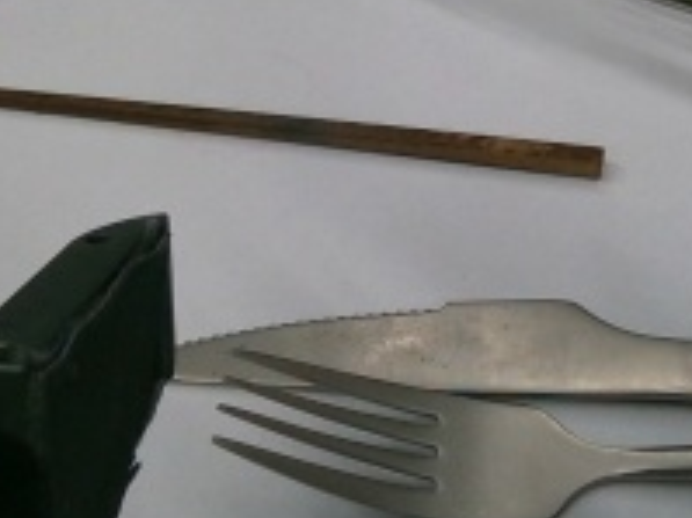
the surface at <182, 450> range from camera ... 148 millimeters
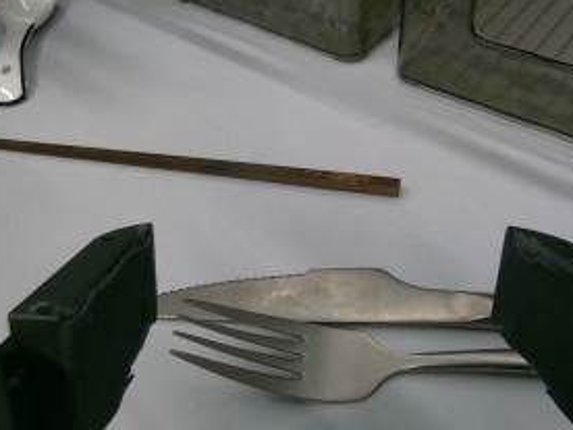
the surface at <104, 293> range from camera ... 70 millimeters
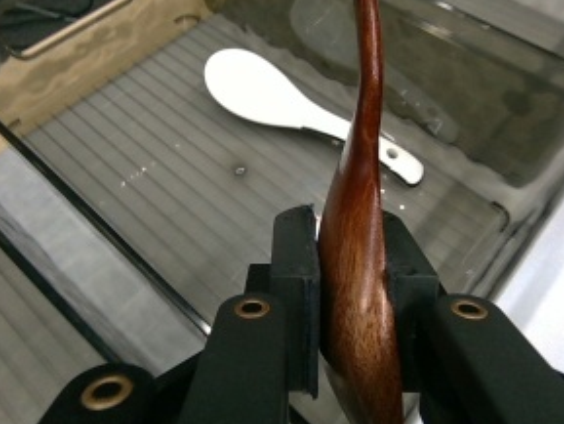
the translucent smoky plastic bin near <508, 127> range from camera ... 195 millimeters
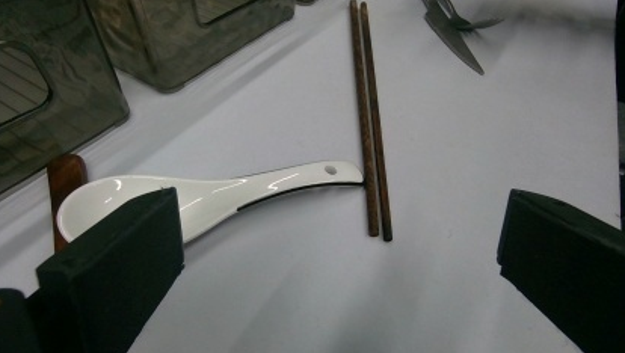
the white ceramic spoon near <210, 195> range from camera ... 152 millimeters
